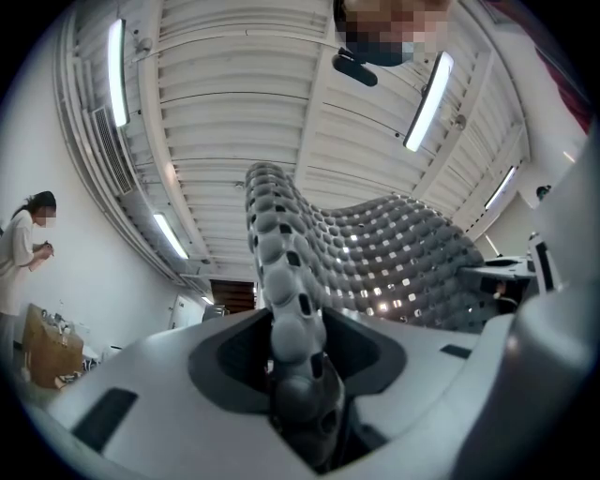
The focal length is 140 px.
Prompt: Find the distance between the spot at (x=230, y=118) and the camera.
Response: ~1.03 metres

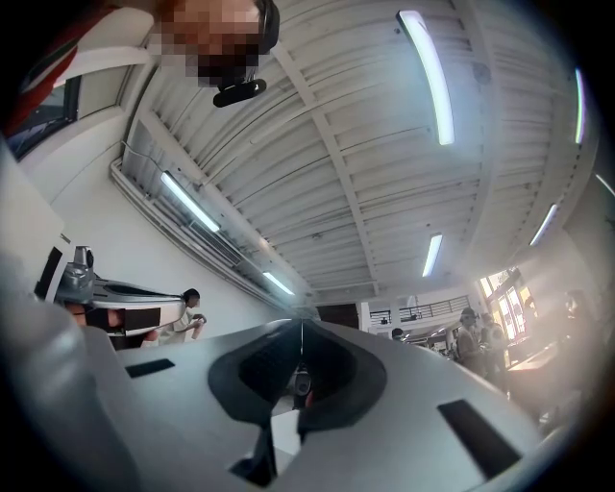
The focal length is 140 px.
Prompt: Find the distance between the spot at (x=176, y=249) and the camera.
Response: ~2.29 metres

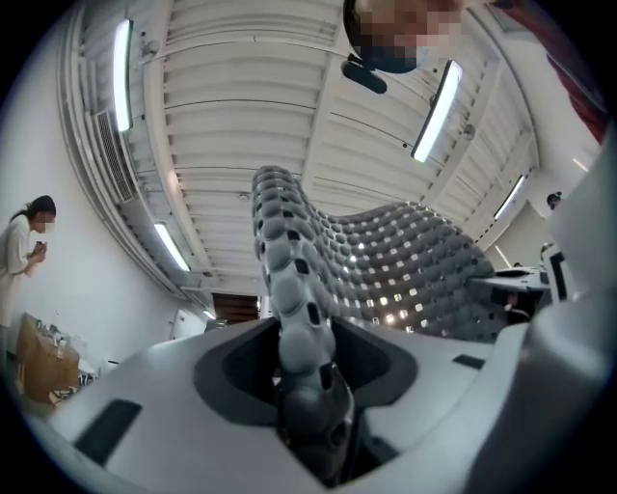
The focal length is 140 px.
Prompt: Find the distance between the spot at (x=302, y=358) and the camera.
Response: ~0.07 metres

